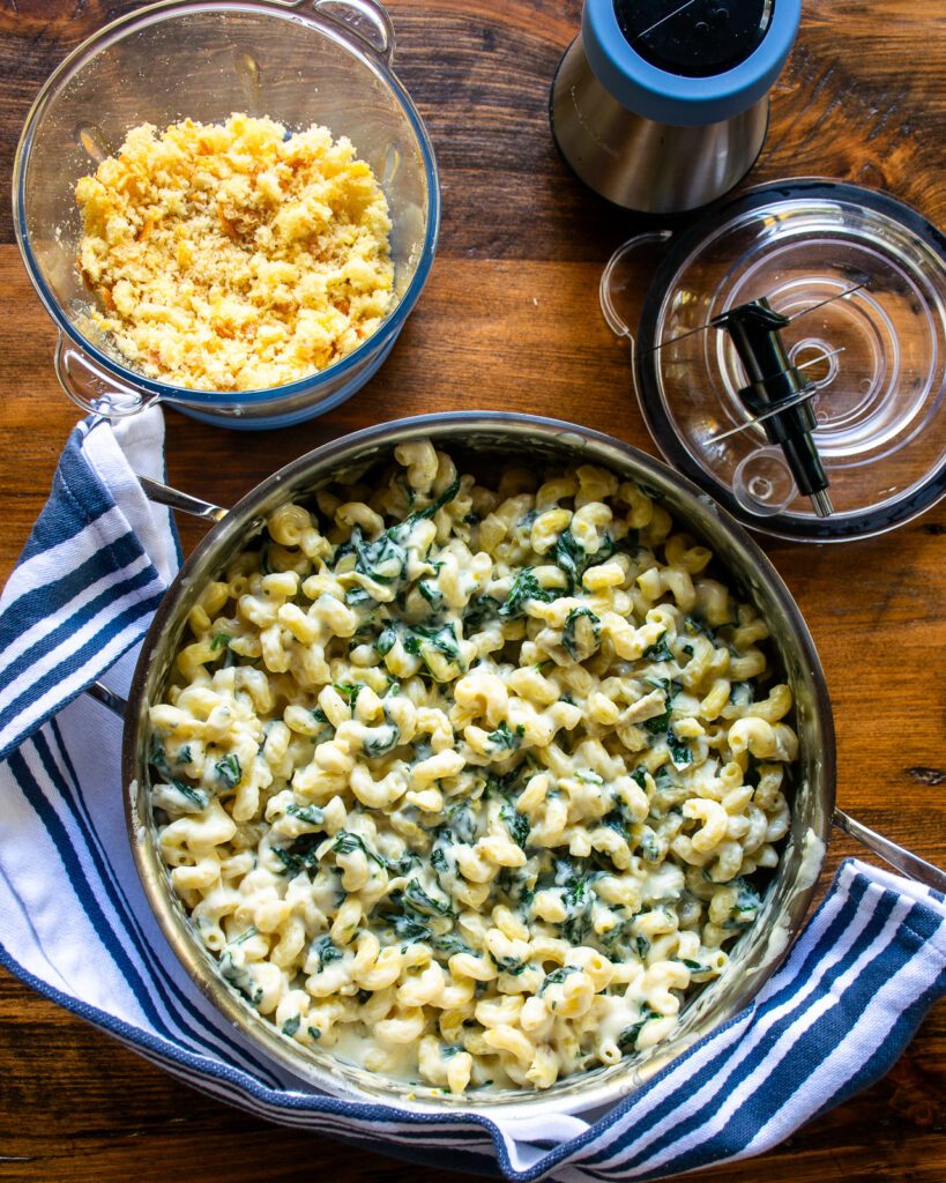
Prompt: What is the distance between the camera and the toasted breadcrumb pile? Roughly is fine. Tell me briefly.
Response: Roughly 29 inches from the viewpoint.

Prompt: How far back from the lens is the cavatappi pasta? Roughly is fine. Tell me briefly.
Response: 28 inches or so.

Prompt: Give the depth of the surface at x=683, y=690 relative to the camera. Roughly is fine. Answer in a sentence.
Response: That's 29 inches.

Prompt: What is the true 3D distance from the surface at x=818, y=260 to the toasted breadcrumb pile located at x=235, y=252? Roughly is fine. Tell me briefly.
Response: Around 10 inches.

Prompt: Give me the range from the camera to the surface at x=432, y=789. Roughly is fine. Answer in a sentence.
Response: The depth is 28 inches.

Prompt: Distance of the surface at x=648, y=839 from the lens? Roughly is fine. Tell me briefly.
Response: 28 inches from the camera.

